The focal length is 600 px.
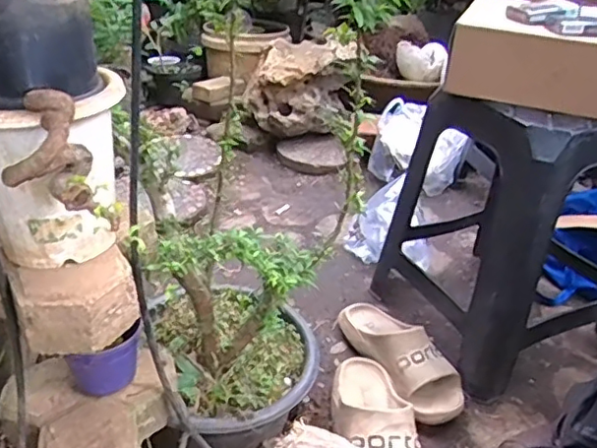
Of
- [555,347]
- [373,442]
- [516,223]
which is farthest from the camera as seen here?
[555,347]

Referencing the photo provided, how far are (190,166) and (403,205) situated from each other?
694 mm

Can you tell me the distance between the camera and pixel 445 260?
1.363 m

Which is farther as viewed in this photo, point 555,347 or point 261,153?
point 261,153

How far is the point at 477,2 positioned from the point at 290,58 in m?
0.848

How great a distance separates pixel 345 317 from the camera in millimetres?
1103

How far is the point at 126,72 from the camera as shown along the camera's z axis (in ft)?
6.587

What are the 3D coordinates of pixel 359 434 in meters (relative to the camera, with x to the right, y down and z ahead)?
(0.084, 0.290, 0.831)

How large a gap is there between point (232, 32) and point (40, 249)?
6.150 ft

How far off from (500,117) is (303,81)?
0.996 m

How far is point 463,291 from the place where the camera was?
1259 mm

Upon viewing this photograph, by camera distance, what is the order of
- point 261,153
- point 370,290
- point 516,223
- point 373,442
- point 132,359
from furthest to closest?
1. point 261,153
2. point 370,290
3. point 516,223
4. point 373,442
5. point 132,359

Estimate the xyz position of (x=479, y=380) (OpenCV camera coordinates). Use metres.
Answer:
(0.299, 0.258, 0.997)

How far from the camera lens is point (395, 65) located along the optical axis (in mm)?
1991

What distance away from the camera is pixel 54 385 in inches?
27.81

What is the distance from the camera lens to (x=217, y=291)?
38.89 inches

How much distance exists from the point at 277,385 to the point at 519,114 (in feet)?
1.716

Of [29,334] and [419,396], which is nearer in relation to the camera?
[29,334]

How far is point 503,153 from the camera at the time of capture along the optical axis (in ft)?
2.850

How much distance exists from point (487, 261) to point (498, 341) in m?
0.151

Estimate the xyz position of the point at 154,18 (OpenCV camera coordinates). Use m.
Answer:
(-0.548, -0.784, 2.255)

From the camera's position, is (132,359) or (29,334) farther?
(132,359)

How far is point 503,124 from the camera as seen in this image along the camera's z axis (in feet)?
2.880
